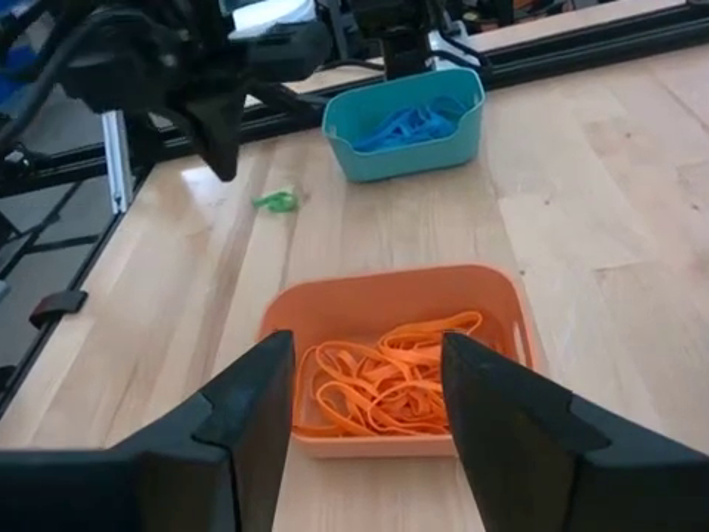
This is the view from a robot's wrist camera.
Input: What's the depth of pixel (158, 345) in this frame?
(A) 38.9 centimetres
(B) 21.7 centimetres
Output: A
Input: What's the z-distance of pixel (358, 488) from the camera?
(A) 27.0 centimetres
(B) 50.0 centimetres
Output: A
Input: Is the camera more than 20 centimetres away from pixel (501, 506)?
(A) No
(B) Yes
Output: A
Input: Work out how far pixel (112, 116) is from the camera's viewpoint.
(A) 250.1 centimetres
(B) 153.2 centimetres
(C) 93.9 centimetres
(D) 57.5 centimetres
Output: D
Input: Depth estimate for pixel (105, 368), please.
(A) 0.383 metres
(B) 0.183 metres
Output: A
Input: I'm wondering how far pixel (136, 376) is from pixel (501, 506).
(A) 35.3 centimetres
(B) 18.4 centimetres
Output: A
